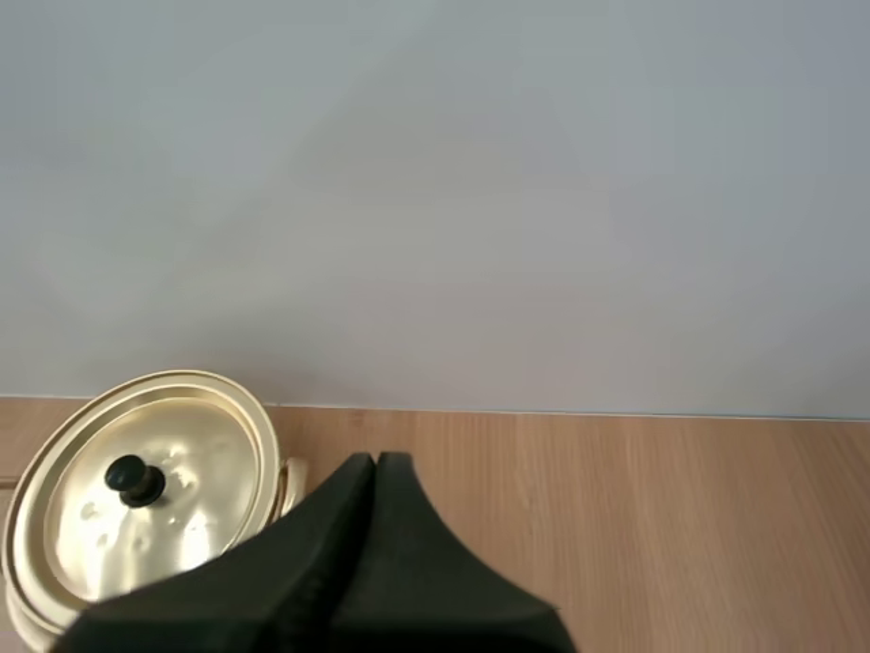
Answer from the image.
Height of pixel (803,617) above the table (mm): 0
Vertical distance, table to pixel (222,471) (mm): 75
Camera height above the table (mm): 379
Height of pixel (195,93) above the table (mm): 279
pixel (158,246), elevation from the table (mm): 186
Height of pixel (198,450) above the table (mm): 77
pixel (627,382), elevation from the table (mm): 46
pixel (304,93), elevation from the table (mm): 275
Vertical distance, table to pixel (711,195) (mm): 214
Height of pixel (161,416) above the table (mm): 83
